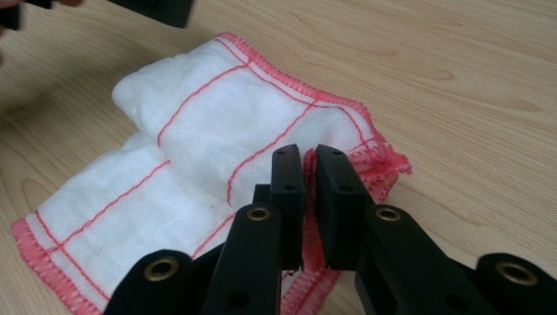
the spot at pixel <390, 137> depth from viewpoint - 16.6 centimeters
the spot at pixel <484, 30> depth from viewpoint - 21.8 centimeters
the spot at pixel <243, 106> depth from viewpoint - 12.2 centimeters
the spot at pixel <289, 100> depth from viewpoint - 12.4 centimeters
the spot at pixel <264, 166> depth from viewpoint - 10.2 centimeters
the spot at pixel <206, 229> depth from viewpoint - 11.0 centimeters
